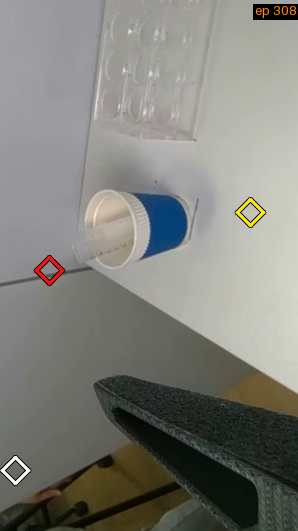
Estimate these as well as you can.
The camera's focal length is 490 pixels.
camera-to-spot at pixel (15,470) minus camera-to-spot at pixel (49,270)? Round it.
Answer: around 14 cm
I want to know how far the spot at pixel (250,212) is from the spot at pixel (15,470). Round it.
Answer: around 61 cm
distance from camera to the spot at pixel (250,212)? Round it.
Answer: around 48 cm
